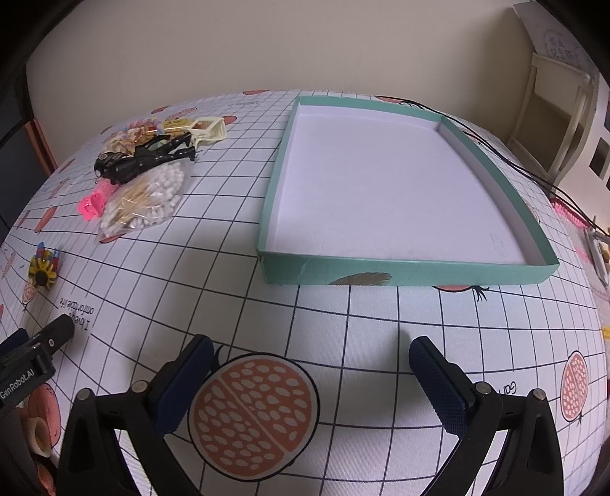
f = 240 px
Can you tell how far the spot at pixel (326, 310) is from the camera?
Answer: Approx. 126 mm
Depth ordering question: the spot at pixel (199, 176) in front of the spot at pixel (125, 255) relative to the camera?
Answer: No
Compared with the spot at pixel (342, 440), is the spot at pixel (235, 213) farther from the camera?
Answer: Yes
How far away does the spot at pixel (249, 173) sit from the point where this was shot?
Answer: Approx. 202 mm
Find the depth of the spot at pixel (411, 169).
Answer: Approx. 206 mm
